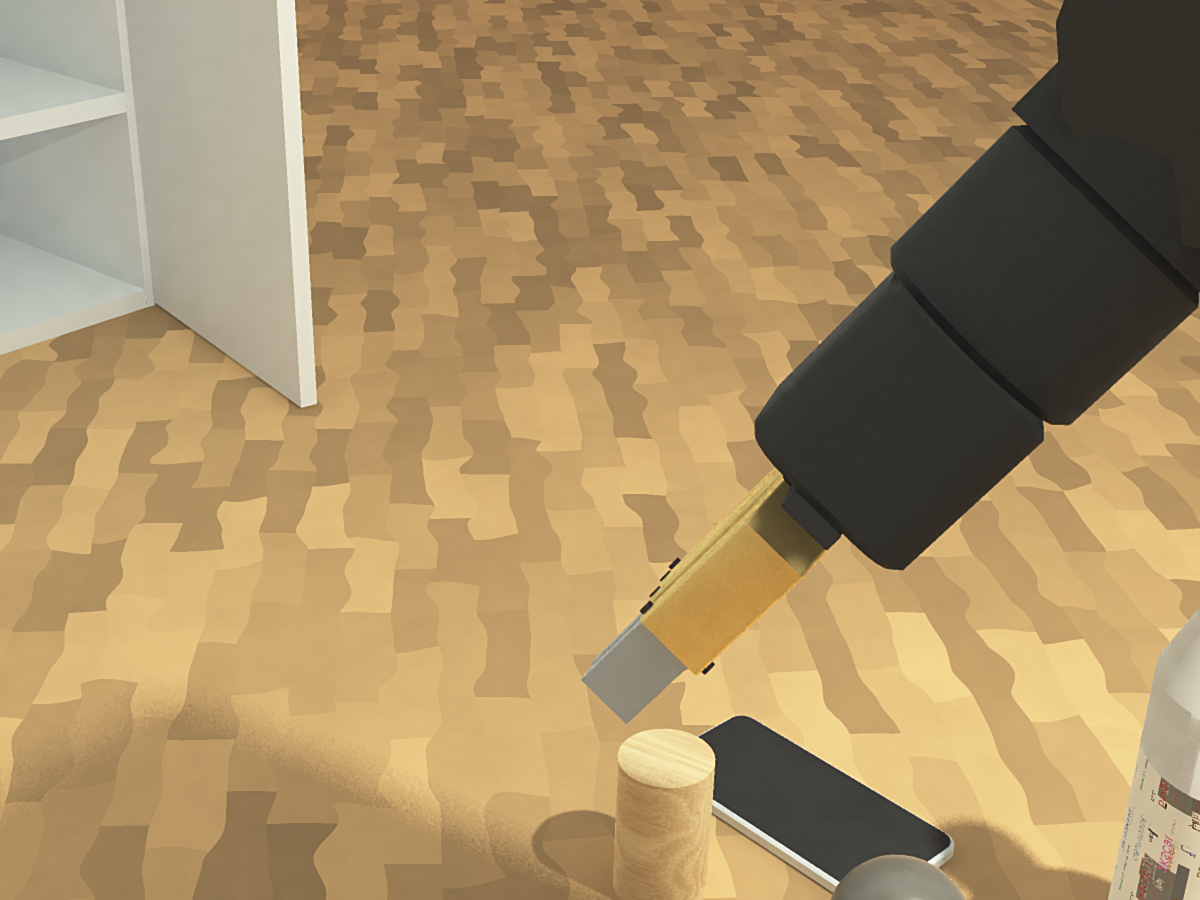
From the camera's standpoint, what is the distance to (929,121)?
2157mm

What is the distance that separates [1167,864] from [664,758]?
232mm

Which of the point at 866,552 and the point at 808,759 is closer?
the point at 866,552

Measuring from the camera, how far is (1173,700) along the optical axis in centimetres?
65.6

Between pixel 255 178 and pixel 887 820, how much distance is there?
70.8 centimetres

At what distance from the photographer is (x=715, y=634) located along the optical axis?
0.482 metres

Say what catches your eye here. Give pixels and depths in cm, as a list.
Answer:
- cylinder (663, 816): 78.0 cm

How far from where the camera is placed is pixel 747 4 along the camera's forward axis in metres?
2.815

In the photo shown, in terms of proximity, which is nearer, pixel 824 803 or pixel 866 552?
pixel 866 552

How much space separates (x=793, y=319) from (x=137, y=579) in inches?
26.74

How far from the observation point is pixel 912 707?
97.0 cm

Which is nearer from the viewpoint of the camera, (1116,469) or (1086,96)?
(1086,96)

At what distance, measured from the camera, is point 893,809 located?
0.872 m

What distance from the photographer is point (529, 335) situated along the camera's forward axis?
1468mm

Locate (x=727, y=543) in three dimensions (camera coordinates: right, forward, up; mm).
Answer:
(36, 473, -27)

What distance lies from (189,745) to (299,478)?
12.77 inches

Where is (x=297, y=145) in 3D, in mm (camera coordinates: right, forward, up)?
(-223, 1227, 224)

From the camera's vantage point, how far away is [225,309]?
4.545 ft
